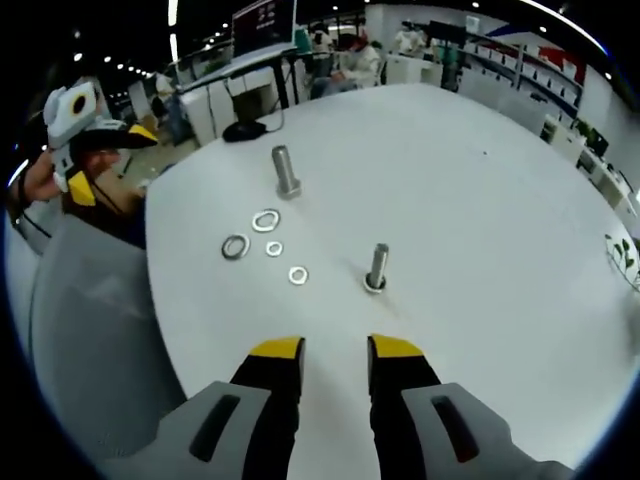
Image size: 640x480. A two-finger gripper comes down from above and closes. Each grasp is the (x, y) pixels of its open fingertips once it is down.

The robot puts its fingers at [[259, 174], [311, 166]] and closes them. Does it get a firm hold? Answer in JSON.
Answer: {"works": true}

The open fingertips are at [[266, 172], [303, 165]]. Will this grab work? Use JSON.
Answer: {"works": true}

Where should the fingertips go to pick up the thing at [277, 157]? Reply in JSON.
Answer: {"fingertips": [[266, 175], [302, 164]]}

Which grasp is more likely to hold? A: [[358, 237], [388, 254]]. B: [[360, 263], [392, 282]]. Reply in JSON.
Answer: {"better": "B", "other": "finger_hits_object"}

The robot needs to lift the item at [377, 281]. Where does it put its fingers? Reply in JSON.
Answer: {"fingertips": [[365, 252], [390, 290]]}

